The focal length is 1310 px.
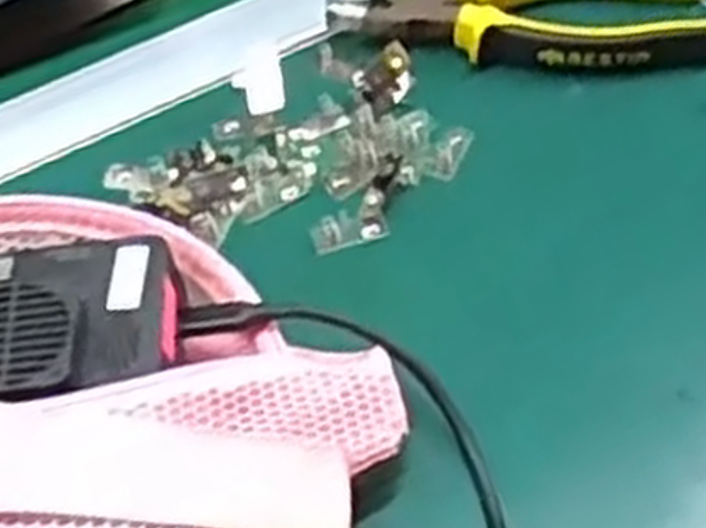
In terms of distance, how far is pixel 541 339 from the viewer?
48.3 centimetres

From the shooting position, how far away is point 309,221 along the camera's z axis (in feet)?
1.667

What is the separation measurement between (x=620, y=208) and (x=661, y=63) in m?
0.073

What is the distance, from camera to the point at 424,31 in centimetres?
55.1

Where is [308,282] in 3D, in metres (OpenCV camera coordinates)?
(-0.017, 0.007, 0.491)

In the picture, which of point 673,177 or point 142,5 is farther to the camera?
point 142,5

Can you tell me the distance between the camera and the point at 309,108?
53.6cm

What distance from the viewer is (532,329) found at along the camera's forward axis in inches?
19.11

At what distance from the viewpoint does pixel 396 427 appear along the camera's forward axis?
1.388 ft

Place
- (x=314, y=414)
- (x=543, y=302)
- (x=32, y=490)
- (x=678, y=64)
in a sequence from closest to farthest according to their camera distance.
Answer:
1. (x=32, y=490)
2. (x=314, y=414)
3. (x=543, y=302)
4. (x=678, y=64)

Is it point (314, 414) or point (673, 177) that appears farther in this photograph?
point (673, 177)

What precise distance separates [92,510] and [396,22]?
265mm

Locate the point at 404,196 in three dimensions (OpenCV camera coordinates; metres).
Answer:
(0.020, -0.026, 0.512)

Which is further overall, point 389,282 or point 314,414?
point 389,282

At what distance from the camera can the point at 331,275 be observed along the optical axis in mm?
494

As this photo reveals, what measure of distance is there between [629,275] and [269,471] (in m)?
0.177

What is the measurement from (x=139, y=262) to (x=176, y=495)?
9.1 cm

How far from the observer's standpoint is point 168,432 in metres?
0.390

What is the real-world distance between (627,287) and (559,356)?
42mm

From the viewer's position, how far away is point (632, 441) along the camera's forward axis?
1.490ft

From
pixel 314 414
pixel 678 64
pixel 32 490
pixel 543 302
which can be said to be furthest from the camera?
pixel 678 64

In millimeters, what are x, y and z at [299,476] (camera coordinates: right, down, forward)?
(-16, 64, 396)

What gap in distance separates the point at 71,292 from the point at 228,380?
0.059 m
